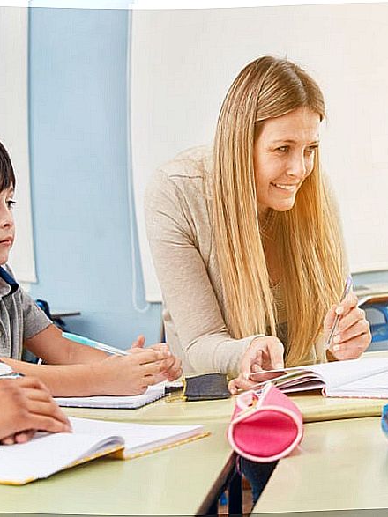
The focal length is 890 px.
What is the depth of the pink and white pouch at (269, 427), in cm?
117.3
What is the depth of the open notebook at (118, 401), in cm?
144.4
